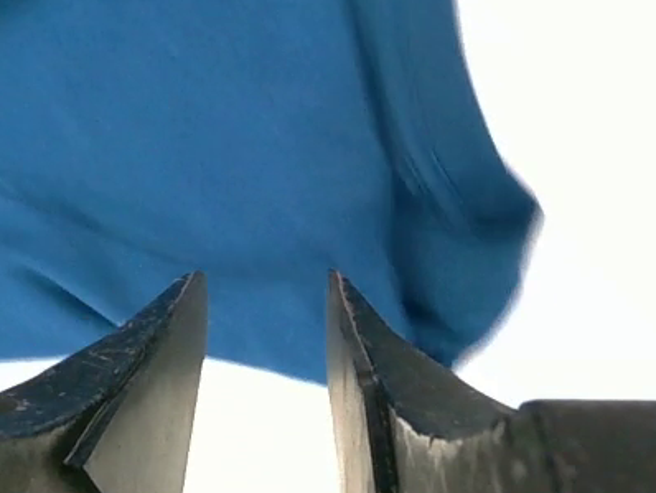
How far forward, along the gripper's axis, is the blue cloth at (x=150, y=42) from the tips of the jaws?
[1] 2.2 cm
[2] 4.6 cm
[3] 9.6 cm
3
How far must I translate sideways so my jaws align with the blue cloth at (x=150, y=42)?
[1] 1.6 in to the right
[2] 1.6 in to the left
2
